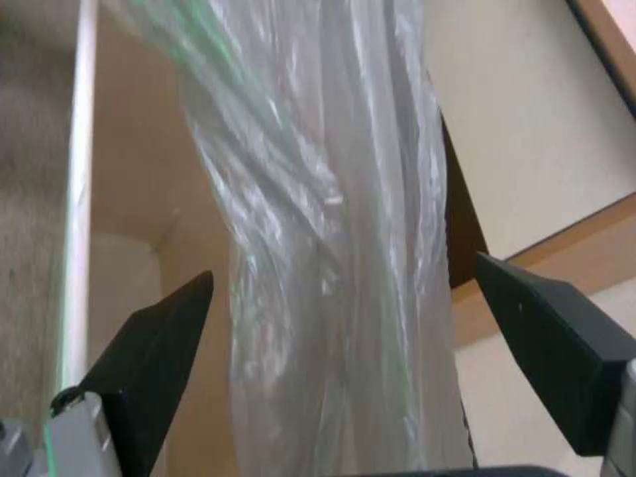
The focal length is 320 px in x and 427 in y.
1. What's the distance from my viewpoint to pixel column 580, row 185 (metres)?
0.306 m
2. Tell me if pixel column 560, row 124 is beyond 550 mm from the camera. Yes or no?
No
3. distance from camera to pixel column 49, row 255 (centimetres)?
36.3 cm
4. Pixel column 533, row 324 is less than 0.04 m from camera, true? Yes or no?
No
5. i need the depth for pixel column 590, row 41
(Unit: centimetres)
30.8 cm
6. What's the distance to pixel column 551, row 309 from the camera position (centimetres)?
8.3 cm
